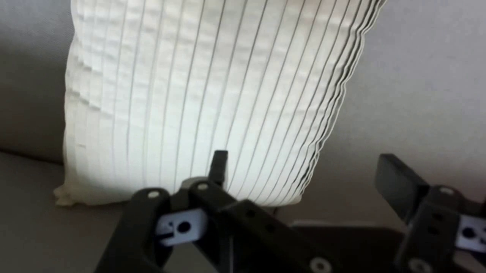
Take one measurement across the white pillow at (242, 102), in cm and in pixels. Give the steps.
Physical size ≈ 25.0 cm
Opposite edges: (65, 101), (340, 103)
Size in the image = sqrt((340 - 65)^2 + (103 - 101)^2) = 275 px
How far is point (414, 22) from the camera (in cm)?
36.1
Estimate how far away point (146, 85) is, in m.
0.23
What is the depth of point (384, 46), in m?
0.37
